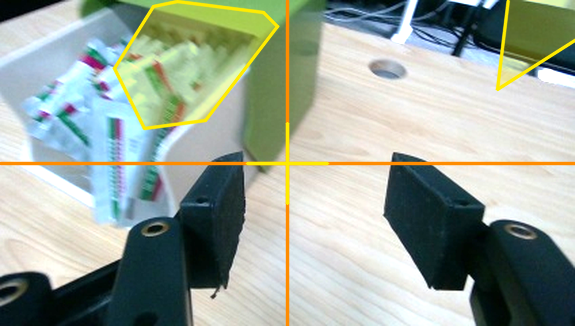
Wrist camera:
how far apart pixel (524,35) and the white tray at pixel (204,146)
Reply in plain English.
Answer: They're about 1.047 m apart.
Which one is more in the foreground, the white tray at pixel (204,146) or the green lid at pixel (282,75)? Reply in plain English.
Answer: That's the white tray.
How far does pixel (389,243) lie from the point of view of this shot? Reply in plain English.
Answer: Maybe 0.229 m.
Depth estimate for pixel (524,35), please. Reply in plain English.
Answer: It's roughly 0.834 m from the lens.
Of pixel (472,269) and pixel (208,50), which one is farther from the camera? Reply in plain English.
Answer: Looks like pixel (208,50).
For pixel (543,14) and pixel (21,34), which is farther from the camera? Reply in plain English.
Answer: Pixel (543,14) is deeper.
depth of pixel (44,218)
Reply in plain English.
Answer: 0.235 m or so.
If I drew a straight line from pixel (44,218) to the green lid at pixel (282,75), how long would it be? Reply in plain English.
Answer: approx 0.222 m
